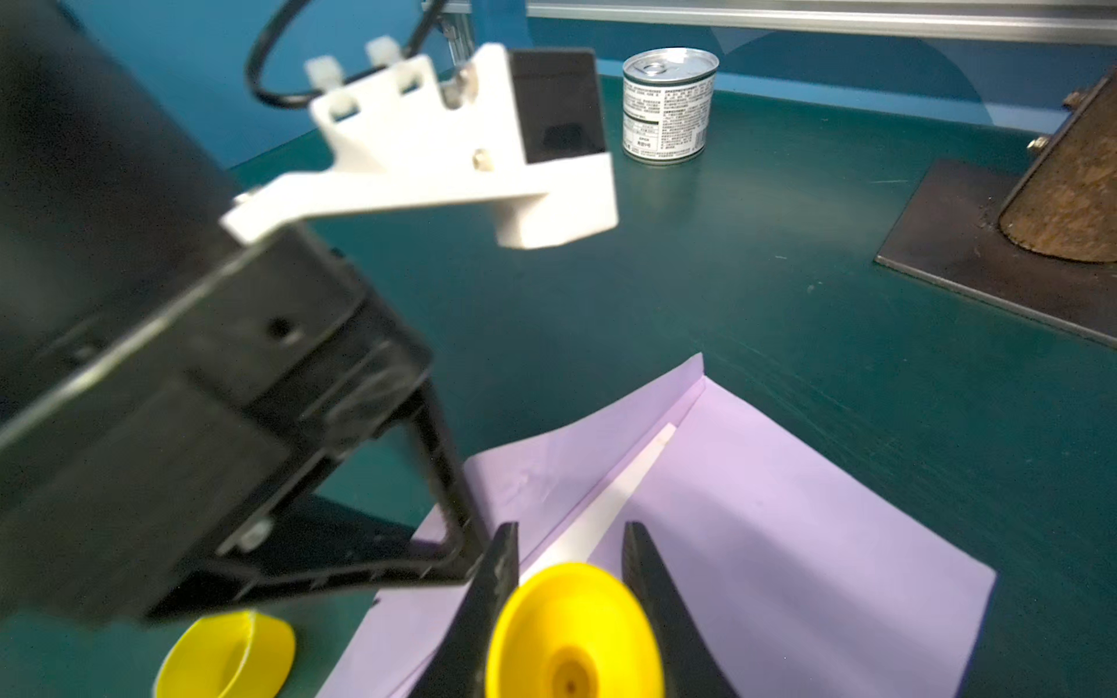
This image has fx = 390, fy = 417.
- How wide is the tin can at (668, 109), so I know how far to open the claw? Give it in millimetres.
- Approx. 73 millimetres.
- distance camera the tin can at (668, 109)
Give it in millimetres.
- Approx. 322 millimetres.
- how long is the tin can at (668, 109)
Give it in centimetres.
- Approx. 10.3 centimetres.
